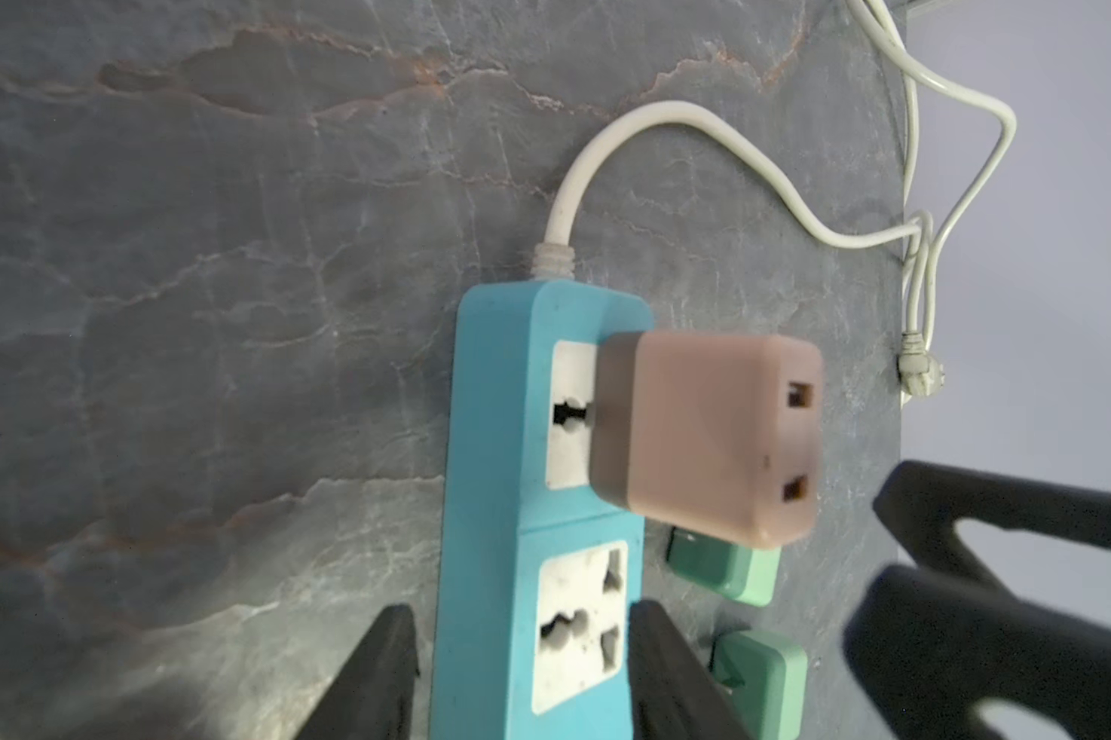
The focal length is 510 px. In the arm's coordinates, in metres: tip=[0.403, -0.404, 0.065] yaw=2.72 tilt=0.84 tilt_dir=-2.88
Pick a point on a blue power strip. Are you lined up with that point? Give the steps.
Blue power strip: at (485, 449)
Going straight down, the gripper lands at: (387, 563)
Offset right in the picture ≈ 0.016 m
Offset up in the picture ≈ 0.027 m
Picture right, in the arm's axes = (cos(yaw), sin(yaw)) = (cos(2.72), sin(2.72)) = (-0.912, 0.409)
Picture up, in the arm's axes = (-sin(yaw), cos(yaw)) = (-0.409, -0.912)
Move = offset right * picture right + offset up * picture up = 0.016 * (-0.912, 0.409) + 0.027 * (-0.409, -0.912) = (-0.026, -0.018) m
New position = tip + move = (0.403, -0.404) + (-0.026, -0.018) = (0.377, -0.422) m
Length of the move = sqrt((-0.026)^2 + (-0.018)^2) = 0.032 m
Lined up (within 0.02 m)? 0.032 >= 0.02, so no
